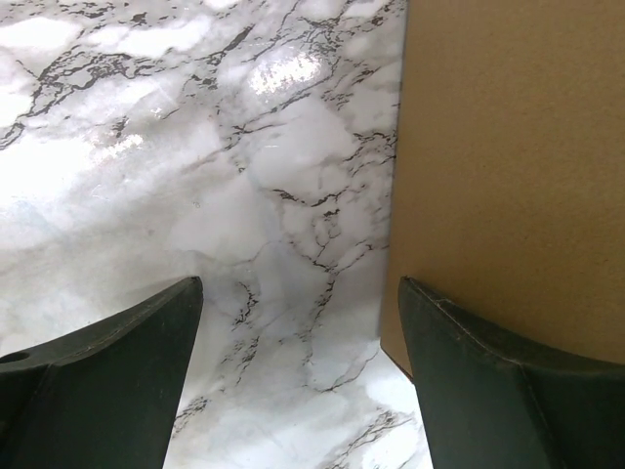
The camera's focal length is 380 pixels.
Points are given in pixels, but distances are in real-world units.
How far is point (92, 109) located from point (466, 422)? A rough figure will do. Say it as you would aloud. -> fifteen centimetres
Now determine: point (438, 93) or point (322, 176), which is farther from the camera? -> point (322, 176)
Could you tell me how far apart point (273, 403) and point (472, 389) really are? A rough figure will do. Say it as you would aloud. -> twelve centimetres
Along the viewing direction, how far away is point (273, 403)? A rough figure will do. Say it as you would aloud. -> eighteen centimetres
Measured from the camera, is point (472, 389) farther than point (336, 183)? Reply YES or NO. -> NO
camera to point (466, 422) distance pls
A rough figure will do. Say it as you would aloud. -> nine centimetres
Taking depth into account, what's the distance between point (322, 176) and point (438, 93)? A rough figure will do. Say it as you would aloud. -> five centimetres
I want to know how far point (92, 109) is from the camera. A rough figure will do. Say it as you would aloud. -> thirteen centimetres
